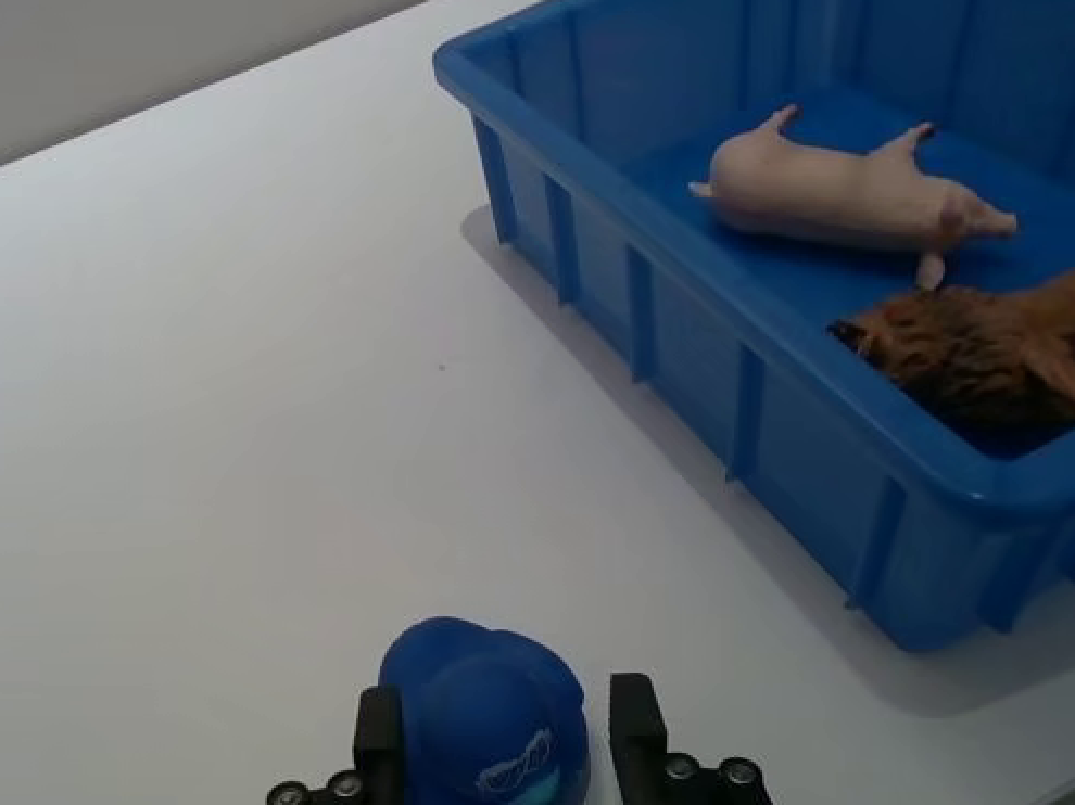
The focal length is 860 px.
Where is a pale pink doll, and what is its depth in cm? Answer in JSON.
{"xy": [841, 179], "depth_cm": 26.2}
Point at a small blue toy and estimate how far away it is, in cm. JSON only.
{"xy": [483, 730], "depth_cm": 15.5}
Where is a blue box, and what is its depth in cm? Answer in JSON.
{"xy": [750, 385], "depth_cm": 19.8}
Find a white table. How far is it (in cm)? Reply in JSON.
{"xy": [90, 400], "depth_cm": 30.2}
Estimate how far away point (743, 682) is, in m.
0.197
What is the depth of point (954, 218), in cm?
25.0
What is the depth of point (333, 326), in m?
0.307
